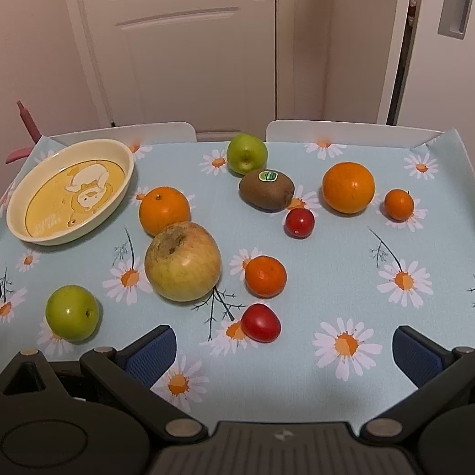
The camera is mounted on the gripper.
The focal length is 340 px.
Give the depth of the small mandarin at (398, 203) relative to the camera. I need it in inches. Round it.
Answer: I'd estimate 15 inches.
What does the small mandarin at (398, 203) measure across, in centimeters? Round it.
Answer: I'd estimate 4 centimeters.
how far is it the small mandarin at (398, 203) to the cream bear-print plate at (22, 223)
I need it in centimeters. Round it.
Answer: The distance is about 49 centimeters.
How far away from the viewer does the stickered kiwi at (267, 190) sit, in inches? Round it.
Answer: Approximately 15 inches.
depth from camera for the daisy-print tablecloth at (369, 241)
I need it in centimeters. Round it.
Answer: It's 37 centimeters away.
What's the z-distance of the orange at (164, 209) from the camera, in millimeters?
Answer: Somewhere near 347 millimeters.
